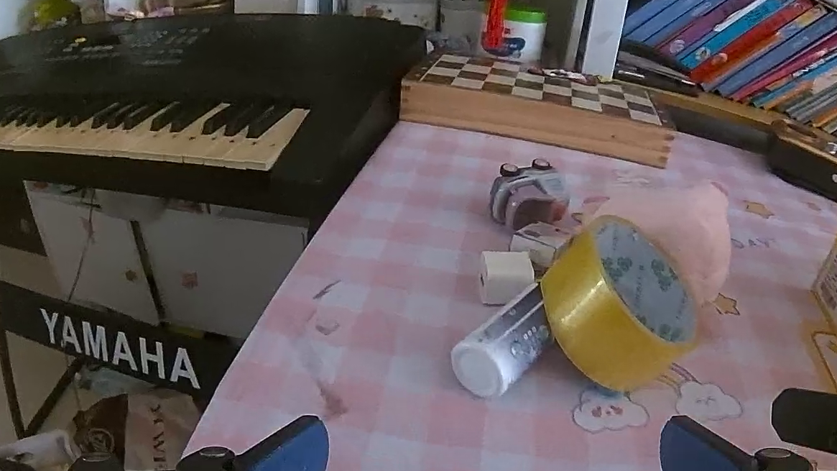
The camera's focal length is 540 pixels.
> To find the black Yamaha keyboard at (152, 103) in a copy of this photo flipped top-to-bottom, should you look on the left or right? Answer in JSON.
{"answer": "left"}
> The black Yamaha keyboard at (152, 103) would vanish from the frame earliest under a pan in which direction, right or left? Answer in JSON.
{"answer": "right"}
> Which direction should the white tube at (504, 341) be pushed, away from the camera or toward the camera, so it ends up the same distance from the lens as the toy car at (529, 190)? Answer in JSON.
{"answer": "away from the camera"}
